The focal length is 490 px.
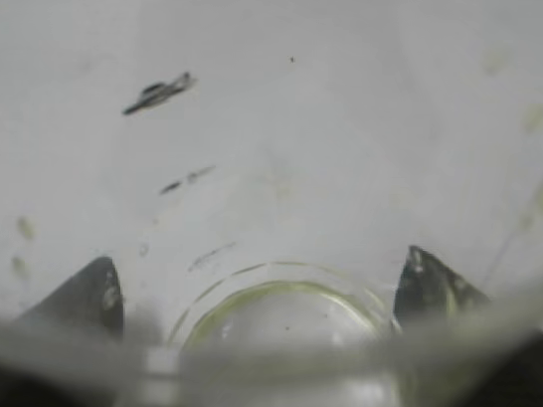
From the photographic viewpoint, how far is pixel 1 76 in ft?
0.666

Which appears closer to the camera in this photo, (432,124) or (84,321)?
(84,321)

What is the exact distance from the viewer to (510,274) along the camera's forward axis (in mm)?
130

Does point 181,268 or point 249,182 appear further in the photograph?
point 249,182

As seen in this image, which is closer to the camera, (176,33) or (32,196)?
(32,196)

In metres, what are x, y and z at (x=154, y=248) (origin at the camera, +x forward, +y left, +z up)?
(0.140, 0.034, -0.013)

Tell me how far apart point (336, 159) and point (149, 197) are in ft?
0.202

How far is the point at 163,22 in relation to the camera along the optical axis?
227 millimetres

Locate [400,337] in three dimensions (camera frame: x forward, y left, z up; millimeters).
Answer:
(120, -31, -33)

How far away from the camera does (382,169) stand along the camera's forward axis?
6.18 inches

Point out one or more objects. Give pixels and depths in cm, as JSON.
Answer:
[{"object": "cup", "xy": [284, 314], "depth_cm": 12.7}]

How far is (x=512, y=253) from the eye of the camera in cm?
13.4

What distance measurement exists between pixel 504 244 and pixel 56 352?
0.114 meters

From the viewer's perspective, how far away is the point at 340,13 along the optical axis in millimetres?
225

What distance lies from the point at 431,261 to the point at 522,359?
5.6 centimetres

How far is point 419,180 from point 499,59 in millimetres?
78

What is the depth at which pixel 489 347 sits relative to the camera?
0.273ft

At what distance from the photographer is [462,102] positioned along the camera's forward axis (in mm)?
177
